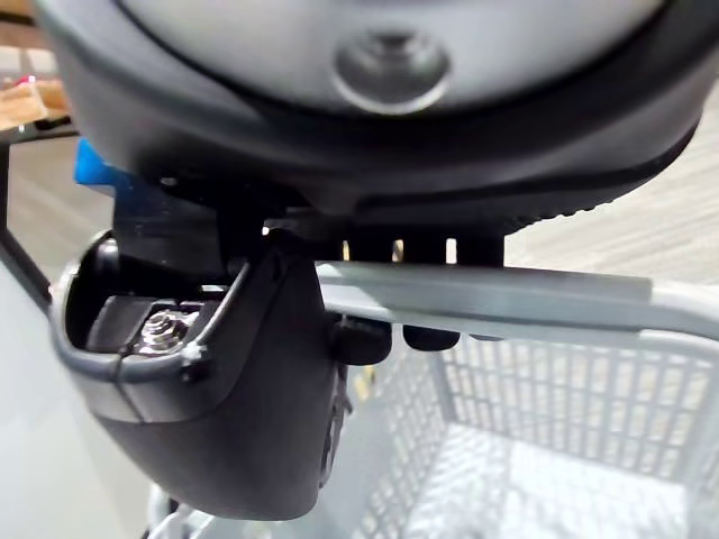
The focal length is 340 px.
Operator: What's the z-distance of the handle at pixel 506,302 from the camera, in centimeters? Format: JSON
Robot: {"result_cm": 8.7}
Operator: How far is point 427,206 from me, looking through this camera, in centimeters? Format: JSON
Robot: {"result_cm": 6.7}
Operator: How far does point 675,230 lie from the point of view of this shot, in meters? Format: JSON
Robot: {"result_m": 0.772}
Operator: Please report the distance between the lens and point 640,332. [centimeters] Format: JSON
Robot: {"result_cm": 8.0}
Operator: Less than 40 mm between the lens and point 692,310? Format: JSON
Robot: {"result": false}
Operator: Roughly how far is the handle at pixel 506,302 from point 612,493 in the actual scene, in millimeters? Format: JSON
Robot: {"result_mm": 325}
